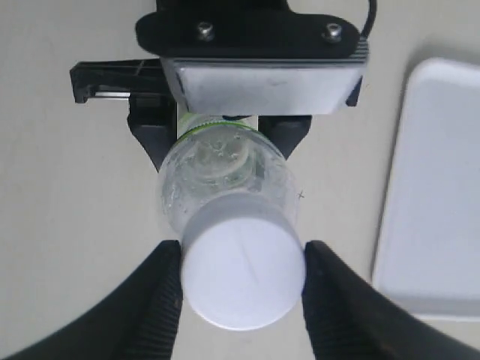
How far off is the white bottle cap at (x=241, y=271) from whoever took this picture?
Maybe 99 mm.
how far is the white bottle cap at (x=241, y=271) off the gripper centerline, left or right?
About 1 mm left.
